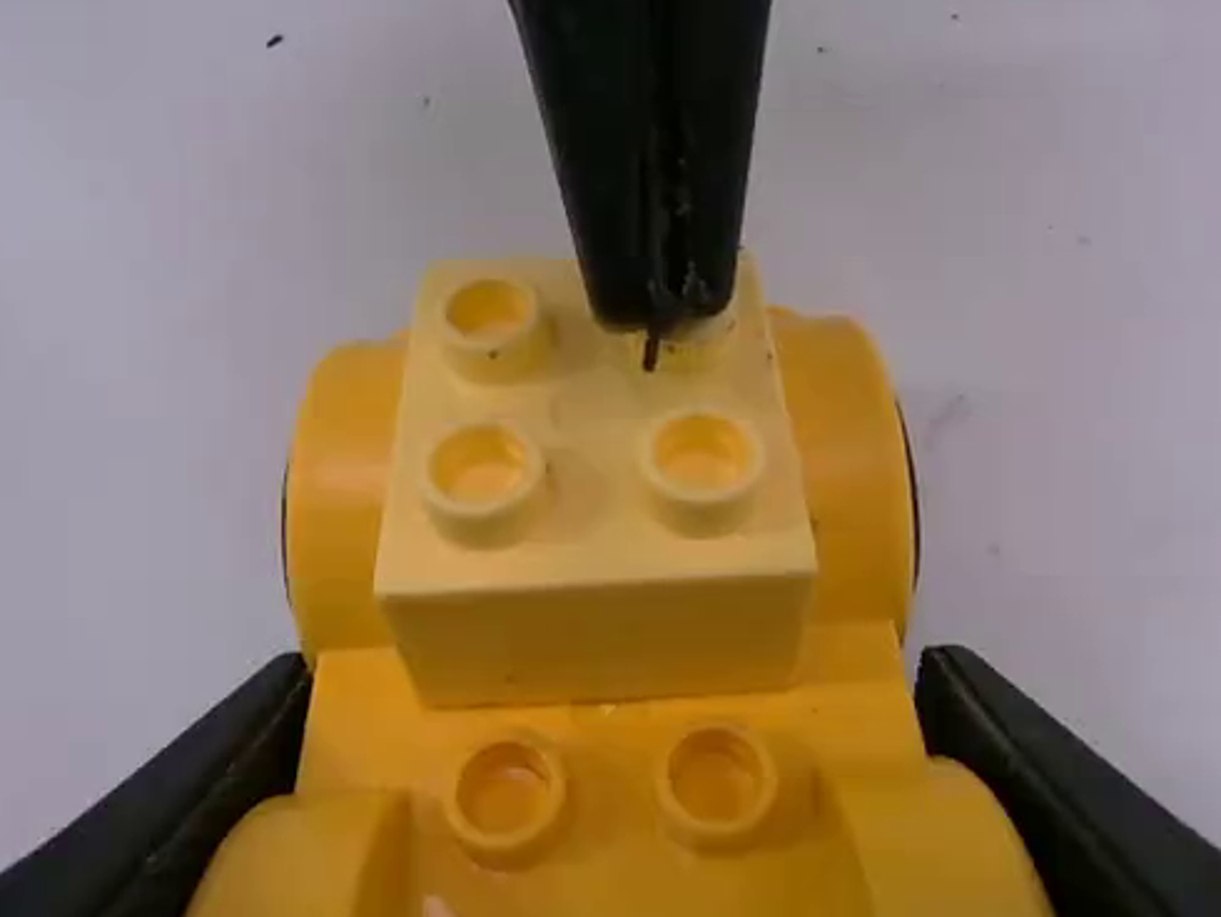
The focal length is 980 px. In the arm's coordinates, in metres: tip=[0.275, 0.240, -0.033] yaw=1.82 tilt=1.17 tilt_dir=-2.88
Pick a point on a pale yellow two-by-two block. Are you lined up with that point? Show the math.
Pale yellow two-by-two block: at (594, 611)
Going straight down, the gripper lands at: (635, 708)
Gap right in the image ≈ -0.002 m
Gap up in the image ≈ -0.001 m
Image right, in the arm's axes = (cos(yaw), sin(yaw)) = (cos(1.82), sin(1.82)) = (-0.247, 0.969)
Image up, in the arm's axes = (-sin(yaw), cos(yaw)) = (-0.969, -0.247)
Move = gap right · image right + gap up · image up = -0.002 · (-0.247, 0.969) + (-0.001) · (-0.969, -0.247) = (0.001, -0.002) m
New position = tip + move = (0.275, 0.240) + (0.001, -0.002) = (0.276, 0.238) m
Distance to move = √(0.001² + (-0.002)²) = 0.002 m
Lined up (within 0.02 m)? 0.002 < 0.02, so yes
